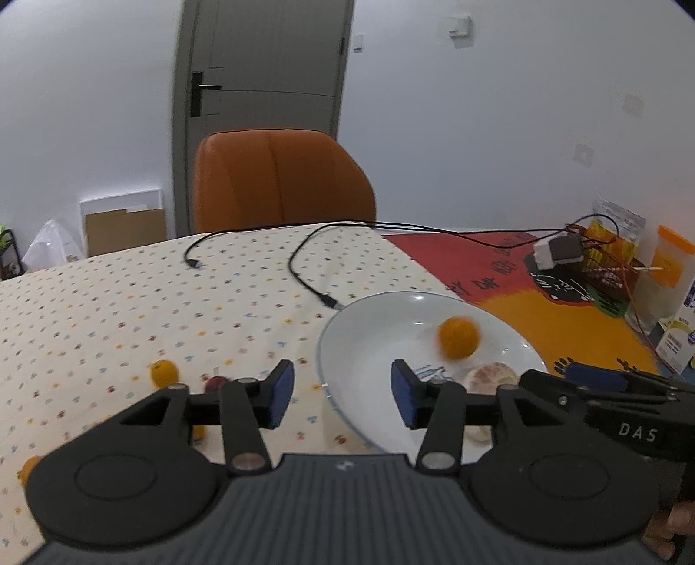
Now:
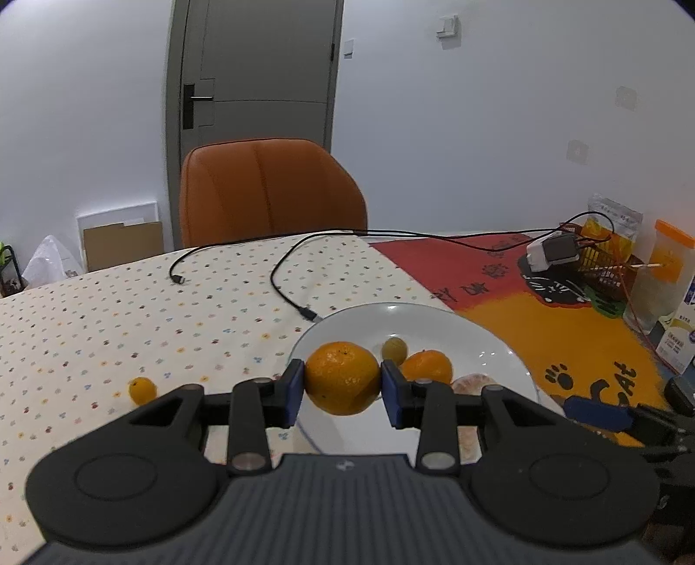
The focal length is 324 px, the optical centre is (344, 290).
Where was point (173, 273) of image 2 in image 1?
[188, 257]
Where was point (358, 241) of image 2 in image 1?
[371, 233]
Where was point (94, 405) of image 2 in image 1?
[111, 389]
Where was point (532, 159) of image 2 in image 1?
[540, 160]
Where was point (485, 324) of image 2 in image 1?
[497, 316]
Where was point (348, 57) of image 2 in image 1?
[357, 51]
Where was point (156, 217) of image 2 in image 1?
[159, 204]
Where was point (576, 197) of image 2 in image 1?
[581, 199]
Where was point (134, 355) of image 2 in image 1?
[151, 338]
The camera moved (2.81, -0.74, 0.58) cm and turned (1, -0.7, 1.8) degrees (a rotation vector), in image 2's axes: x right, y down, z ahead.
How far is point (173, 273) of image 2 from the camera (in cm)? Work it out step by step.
In image 1: (188, 257)
Lens distortion: too large to triangulate
Estimated depth ~ 42.1 cm
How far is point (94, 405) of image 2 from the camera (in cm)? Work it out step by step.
In image 1: (111, 389)
Lens distortion: too large to triangulate
Estimated depth ~ 21.1 cm
